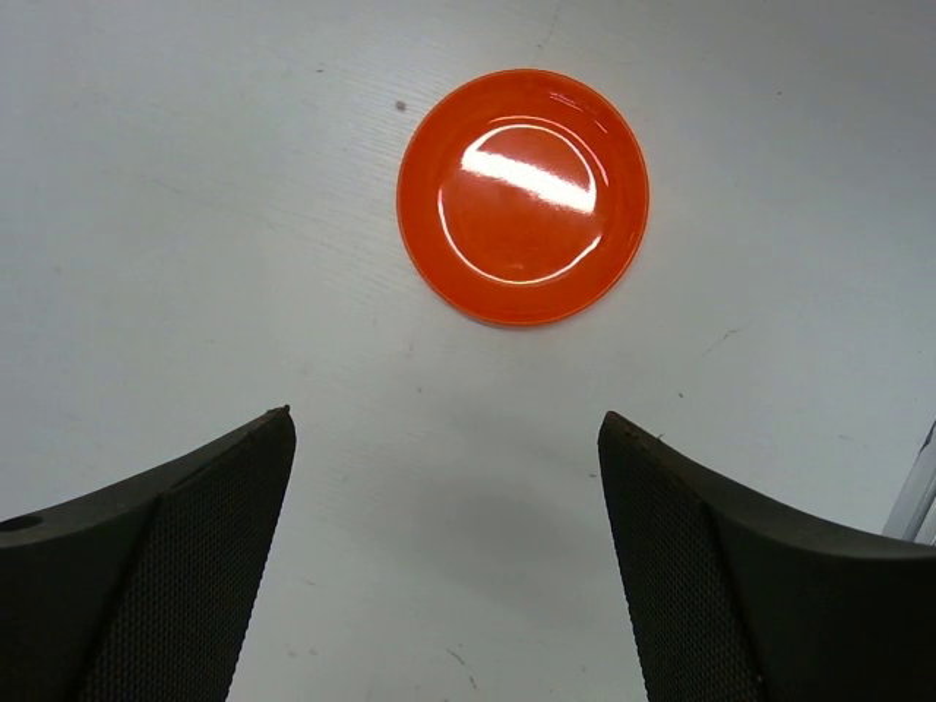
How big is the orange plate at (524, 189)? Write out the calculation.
Actual size: about 15.3 cm
Edge pixels: (523, 69), (523, 323)
Size in pixels = 323 - 69 = 254 px
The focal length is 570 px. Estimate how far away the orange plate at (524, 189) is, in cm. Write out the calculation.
Depth = focal length * actual size / size in pixels = 570 * 15.3 / 254 = 34.3 cm
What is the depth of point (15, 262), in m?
0.383
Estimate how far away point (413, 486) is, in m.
0.387
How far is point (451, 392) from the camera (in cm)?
37.7
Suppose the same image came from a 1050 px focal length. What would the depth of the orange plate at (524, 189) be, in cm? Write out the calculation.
Depth = focal length * actual size / size in pixels = 1050 * 15.3 / 254 = 63.2 cm
